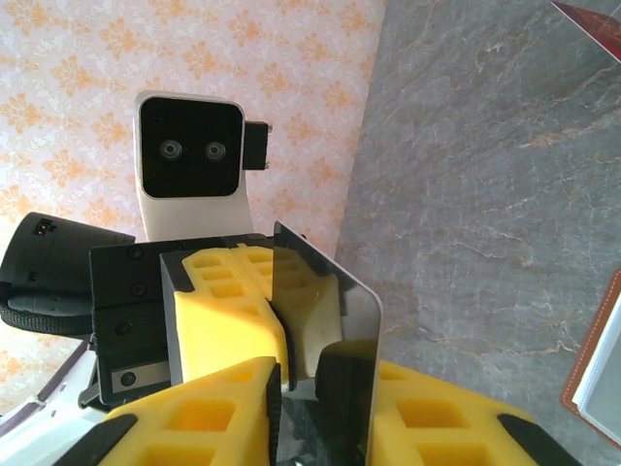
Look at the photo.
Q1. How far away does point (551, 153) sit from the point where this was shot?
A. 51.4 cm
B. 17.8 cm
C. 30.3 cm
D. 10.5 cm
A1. C

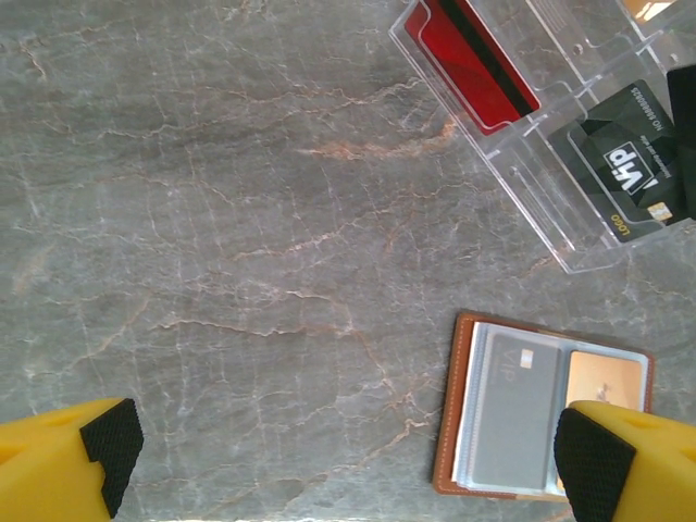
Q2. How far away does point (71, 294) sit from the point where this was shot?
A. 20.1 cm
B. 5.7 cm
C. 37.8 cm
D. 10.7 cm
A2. A

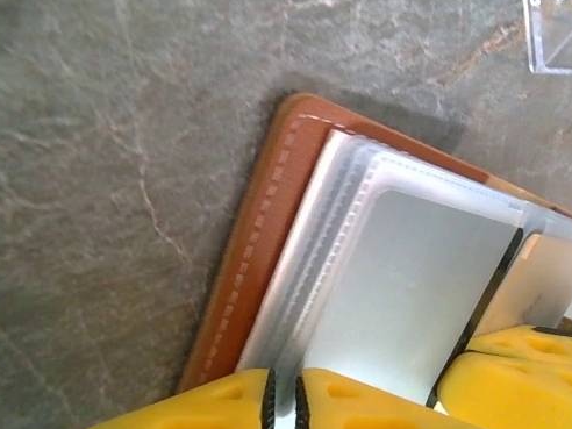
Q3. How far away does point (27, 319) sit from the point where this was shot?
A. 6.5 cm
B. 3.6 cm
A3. A

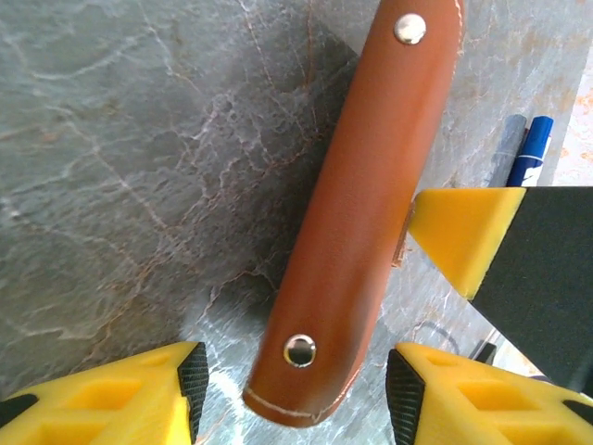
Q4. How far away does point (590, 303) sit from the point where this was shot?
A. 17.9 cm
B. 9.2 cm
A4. B

